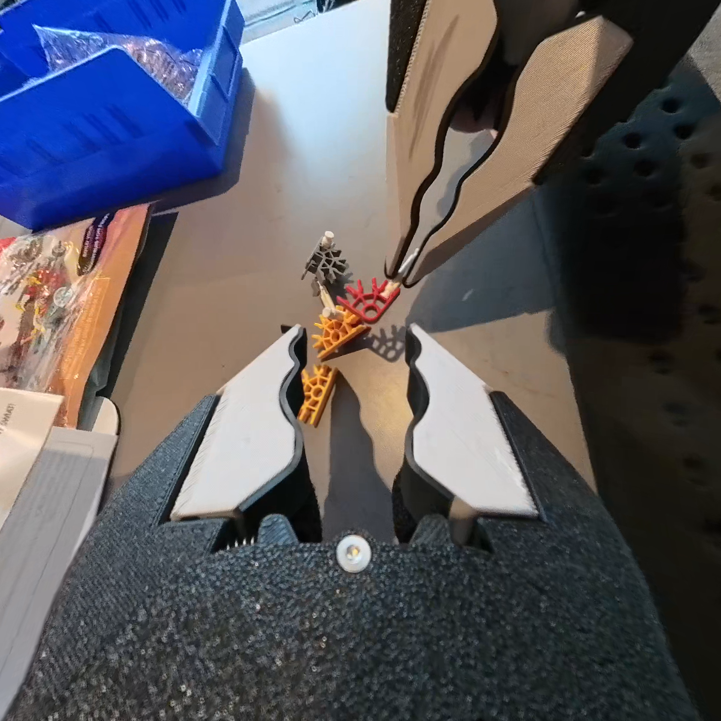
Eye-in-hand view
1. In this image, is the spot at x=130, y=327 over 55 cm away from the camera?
No.
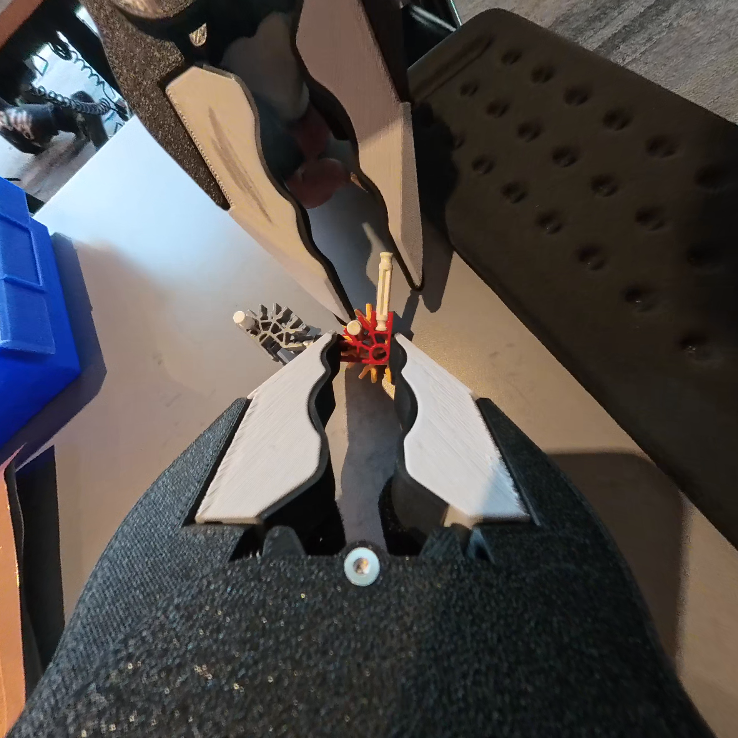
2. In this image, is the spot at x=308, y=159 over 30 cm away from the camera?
No.
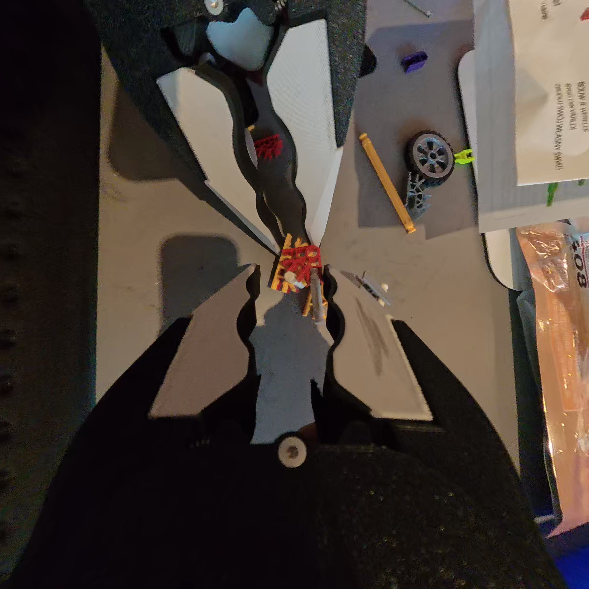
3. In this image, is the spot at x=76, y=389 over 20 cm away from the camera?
No.
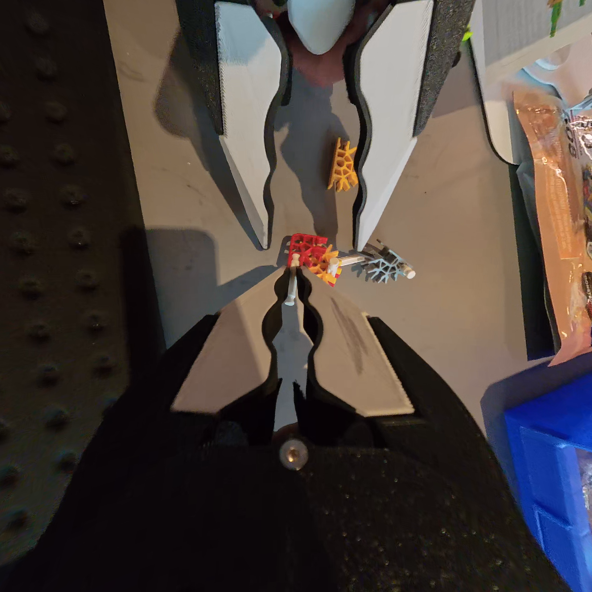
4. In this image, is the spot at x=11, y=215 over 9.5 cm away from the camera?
Yes.
